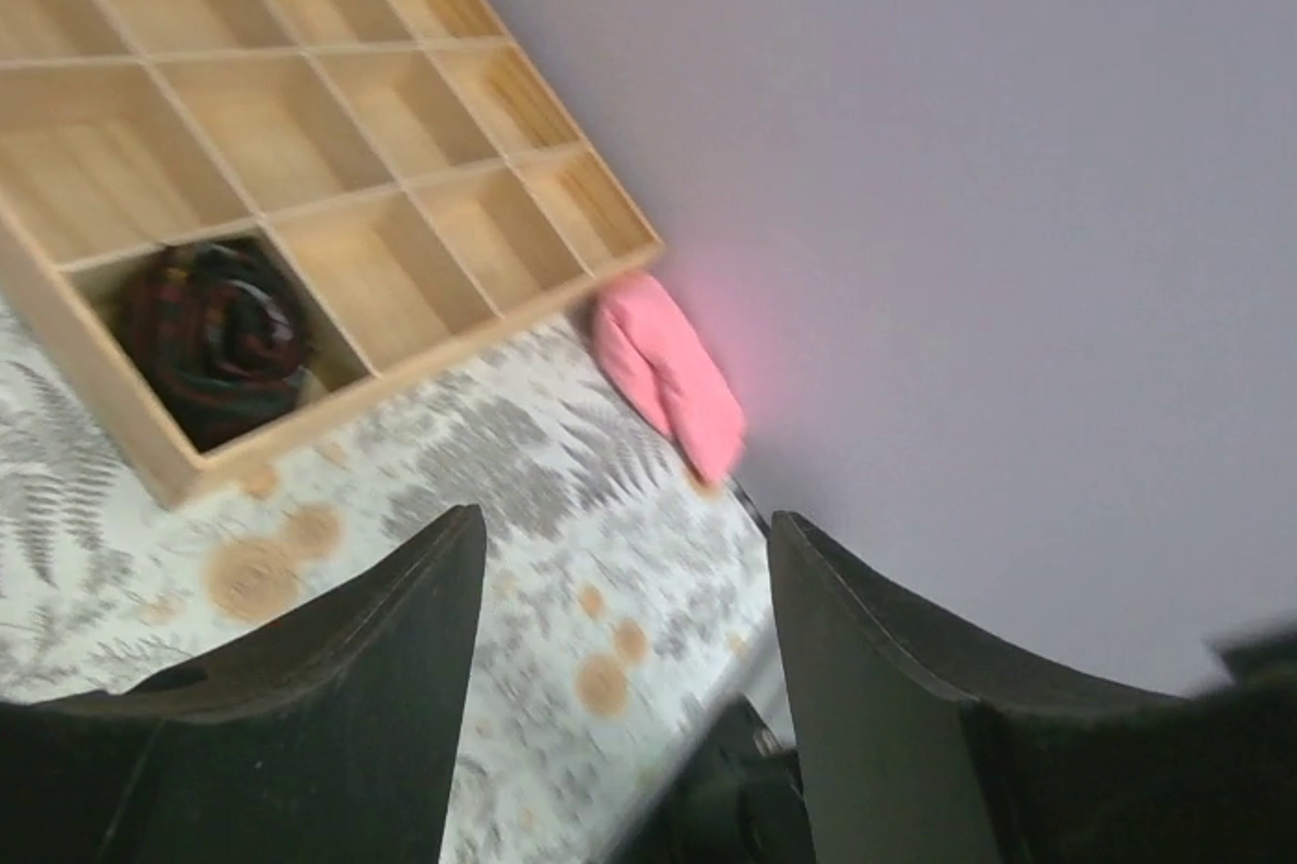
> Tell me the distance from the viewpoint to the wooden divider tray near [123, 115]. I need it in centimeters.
The camera sees the wooden divider tray near [123, 115] at a depth of 45.8 cm.
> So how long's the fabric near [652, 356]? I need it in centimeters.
The span of the fabric near [652, 356] along its longest direction is 18.3 cm.
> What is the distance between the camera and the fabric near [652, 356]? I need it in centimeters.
From the viewpoint of this photo, the fabric near [652, 356] is 63.6 cm away.
